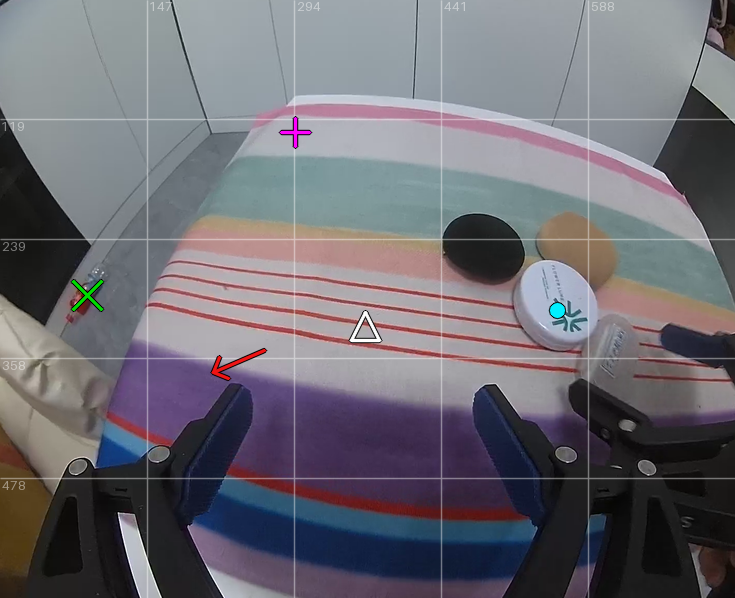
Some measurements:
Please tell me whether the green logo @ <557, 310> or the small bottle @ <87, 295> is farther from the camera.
small bottle
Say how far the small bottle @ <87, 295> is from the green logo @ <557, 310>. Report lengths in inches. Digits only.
44.2
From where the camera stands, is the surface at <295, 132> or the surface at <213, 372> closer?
surface at <213, 372>
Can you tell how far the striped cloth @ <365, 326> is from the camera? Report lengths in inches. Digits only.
6.9
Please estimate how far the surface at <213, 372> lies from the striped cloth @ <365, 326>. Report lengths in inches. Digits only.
3.5
